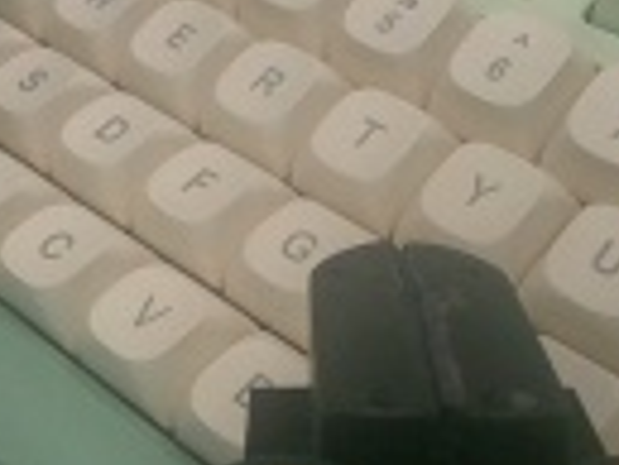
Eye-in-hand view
distance camera the long green space bar at (31, 424)
a: 0.202m
b: 0.127m
Answer: b
the camera and the point at (45, 414) more than 0.3m apart?
a: No
b: Yes
Answer: a
Does the point at (21, 50) or the point at (93, 371) sit farther from the camera?
a: the point at (21, 50)
b: the point at (93, 371)
Answer: a
What is the distance between the camera and the point at (59, 256)?
a: 0.140m
b: 0.068m
Answer: a
Would you say the point at (237, 35) lies more than 0.09m from where the camera is?
a: No
b: Yes
Answer: b
